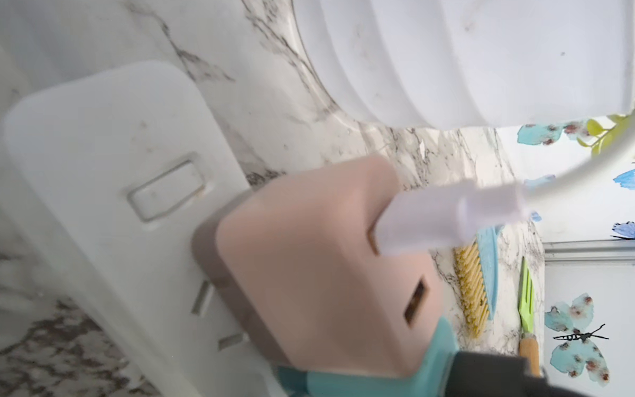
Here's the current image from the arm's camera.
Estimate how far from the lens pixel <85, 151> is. ~7.5 cm
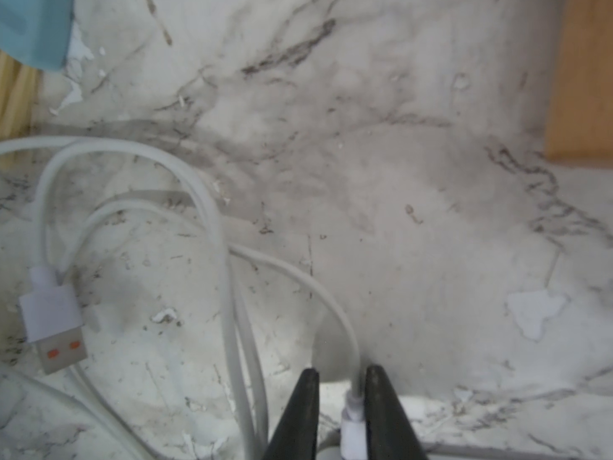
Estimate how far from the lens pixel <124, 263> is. ~11.5 cm
